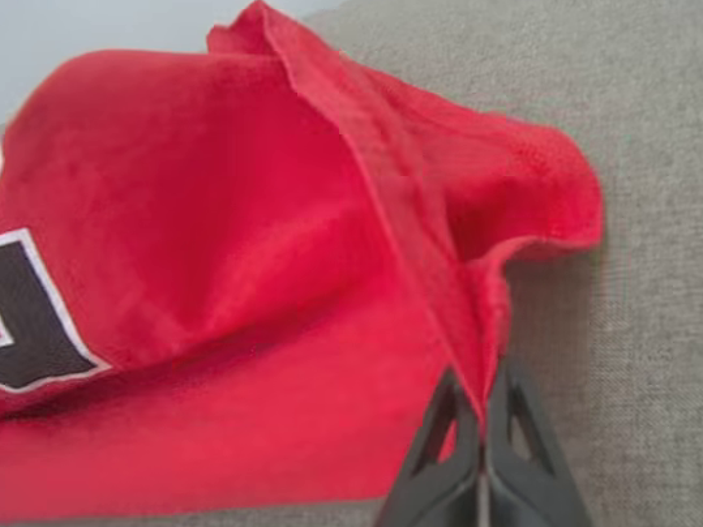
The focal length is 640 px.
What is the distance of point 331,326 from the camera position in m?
0.179

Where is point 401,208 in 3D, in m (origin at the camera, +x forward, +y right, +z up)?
(0.133, 0.010, 0.011)

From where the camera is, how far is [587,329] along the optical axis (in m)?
0.153

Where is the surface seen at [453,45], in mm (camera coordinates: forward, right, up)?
(261, 41, 88)

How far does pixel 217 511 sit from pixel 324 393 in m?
0.048

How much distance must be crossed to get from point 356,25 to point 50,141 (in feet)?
0.609

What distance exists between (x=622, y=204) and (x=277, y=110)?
3.72 inches

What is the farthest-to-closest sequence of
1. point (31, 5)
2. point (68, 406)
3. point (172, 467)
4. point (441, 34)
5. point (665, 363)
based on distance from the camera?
point (31, 5), point (441, 34), point (68, 406), point (172, 467), point (665, 363)

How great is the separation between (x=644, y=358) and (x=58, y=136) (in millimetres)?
148

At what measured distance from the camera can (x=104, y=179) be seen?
169 mm

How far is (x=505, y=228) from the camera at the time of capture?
0.163m

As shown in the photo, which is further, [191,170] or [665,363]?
[191,170]

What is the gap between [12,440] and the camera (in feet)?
0.707

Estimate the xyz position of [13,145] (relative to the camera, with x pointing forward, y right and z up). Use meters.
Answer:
(0.171, -0.077, 0.027)

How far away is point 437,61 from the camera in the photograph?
10.18 inches

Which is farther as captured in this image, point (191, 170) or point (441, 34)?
point (441, 34)

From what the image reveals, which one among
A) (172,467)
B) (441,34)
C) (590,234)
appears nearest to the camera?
(590,234)

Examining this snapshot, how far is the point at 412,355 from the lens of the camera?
0.524 feet

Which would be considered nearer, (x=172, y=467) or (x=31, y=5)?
(x=172, y=467)

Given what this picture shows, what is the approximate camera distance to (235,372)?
190 millimetres

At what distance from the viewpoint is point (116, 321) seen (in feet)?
0.567

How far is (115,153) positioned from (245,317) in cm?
4.9

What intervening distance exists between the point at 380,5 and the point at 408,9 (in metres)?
0.022
